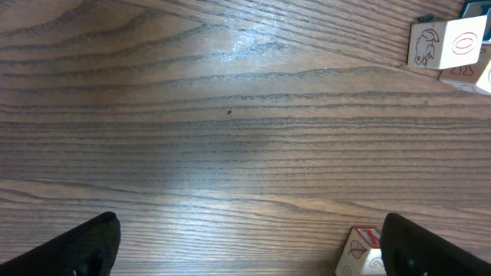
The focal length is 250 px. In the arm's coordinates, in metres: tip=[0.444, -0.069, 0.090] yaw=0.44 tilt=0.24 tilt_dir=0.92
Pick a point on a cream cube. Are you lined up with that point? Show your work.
Cream cube: at (446, 41)
Where the gripper would land: (217, 141)
Offset right in the picture ≈ 0.147 m
Offset up in the picture ≈ 0.070 m
Picture right, in the arm's axes = (cos(yaw), sin(yaw)) = (cos(0.44), sin(0.44)) = (0.905, 0.426)
Picture up, in the arm's axes = (-sin(yaw), cos(yaw)) = (-0.426, 0.905)
Move = offset right × picture right + offset up × picture up = 0.147 × (0.905, 0.426) + 0.070 × (-0.426, 0.905) = (0.103, 0.126) m
New position = tip + move = (0.444, -0.069) + (0.103, 0.126) = (0.547, 0.057) m
Distance to move = √(0.103² + 0.126²) = 0.163 m
Lined up (within 0.02 m)? 0.163 ≥ 0.02, so no
